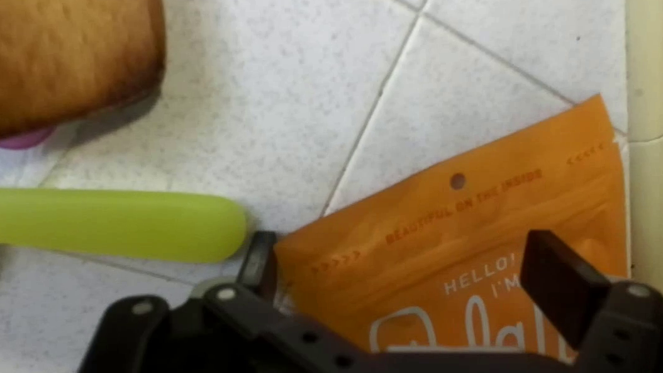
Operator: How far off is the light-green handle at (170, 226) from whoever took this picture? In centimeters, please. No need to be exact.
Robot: about 13 cm
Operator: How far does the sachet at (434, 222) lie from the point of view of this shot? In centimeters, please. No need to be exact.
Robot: about 17 cm
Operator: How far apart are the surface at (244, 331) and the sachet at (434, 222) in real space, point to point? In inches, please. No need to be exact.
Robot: about 4 in
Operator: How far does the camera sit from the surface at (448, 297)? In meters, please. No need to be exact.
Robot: about 0.17 m
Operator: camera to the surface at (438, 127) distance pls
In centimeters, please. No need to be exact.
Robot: about 16 cm
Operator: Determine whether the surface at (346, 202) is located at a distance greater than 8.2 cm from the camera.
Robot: yes
